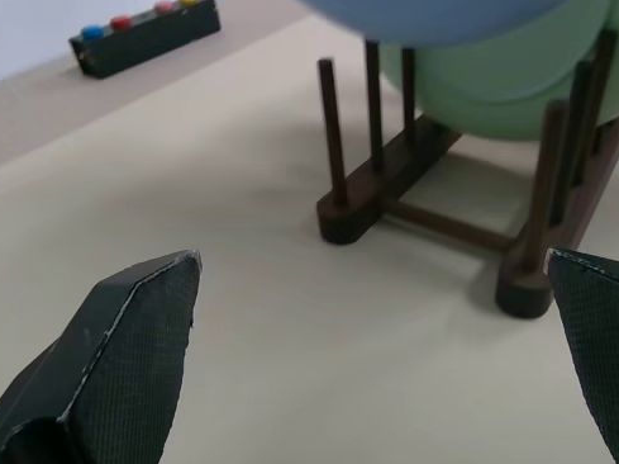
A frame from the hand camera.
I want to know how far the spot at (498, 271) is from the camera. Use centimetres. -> ~22.1 centimetres
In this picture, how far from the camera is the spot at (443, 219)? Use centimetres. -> ~26.2 centimetres
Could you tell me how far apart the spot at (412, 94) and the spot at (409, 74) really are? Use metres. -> ~0.013 metres
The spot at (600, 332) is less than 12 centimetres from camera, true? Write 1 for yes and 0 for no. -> 1
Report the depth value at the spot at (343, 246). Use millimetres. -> ~275 millimetres
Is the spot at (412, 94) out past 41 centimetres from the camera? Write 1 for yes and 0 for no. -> 0
